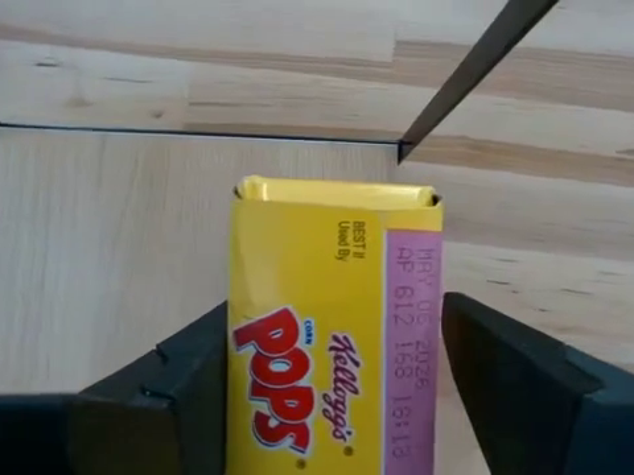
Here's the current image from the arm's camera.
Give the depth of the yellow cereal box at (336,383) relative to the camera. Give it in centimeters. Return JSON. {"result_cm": 7.9}
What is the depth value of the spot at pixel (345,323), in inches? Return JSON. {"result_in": 3.1}
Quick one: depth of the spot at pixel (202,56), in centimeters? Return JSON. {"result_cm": 25.6}
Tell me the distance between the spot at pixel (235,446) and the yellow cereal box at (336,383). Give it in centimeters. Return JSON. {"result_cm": 2.2}
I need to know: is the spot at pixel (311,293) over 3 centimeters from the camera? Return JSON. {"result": true}
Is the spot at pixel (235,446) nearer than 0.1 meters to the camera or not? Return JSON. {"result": true}
